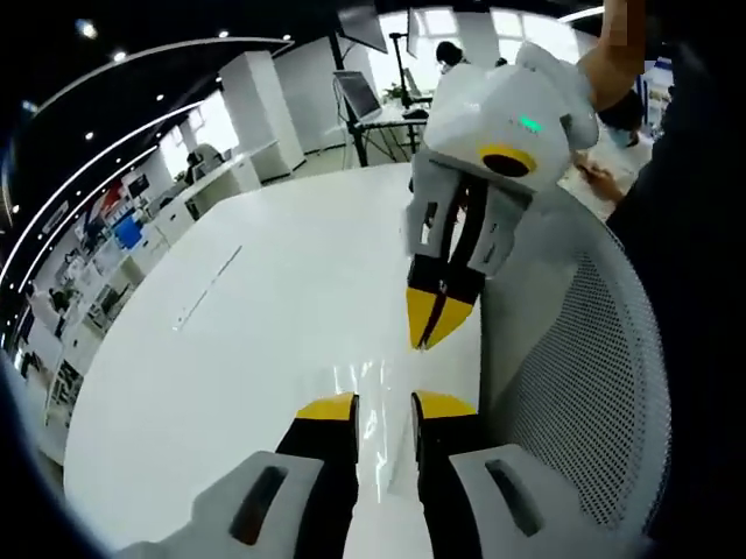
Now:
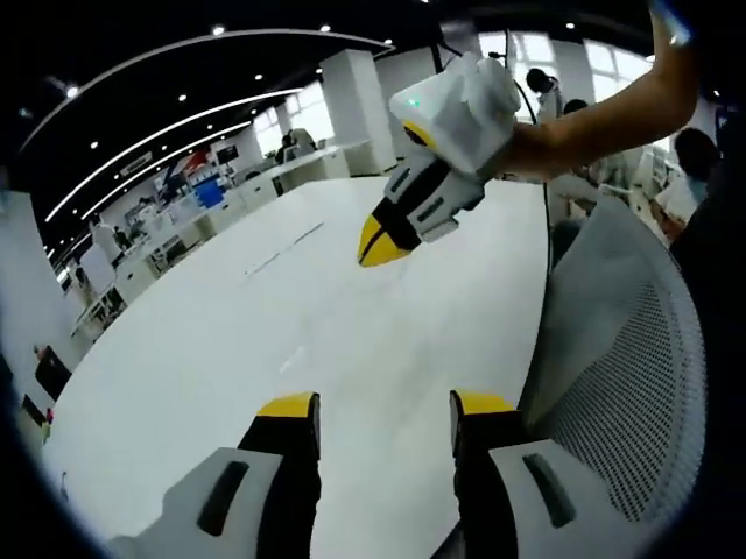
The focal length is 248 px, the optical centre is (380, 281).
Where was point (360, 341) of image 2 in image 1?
[311, 369]
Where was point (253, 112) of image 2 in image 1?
[158, 135]
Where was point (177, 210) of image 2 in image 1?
[102, 258]
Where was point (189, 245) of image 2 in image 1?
[120, 290]
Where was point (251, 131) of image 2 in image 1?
[158, 155]
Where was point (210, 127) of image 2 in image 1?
[119, 160]
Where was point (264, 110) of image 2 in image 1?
[168, 130]
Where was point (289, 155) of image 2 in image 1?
[198, 173]
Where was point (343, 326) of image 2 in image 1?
[290, 357]
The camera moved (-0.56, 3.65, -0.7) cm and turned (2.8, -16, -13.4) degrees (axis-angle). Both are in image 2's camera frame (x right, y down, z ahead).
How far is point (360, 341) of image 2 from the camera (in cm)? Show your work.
Match in image 1: (311, 369)
Lens distortion: too large to triangulate
Depth ≈ 31.6 cm
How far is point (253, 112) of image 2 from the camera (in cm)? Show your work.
Match in image 1: (158, 135)
Lens distortion: too large to triangulate
Depth ≈ 476.1 cm
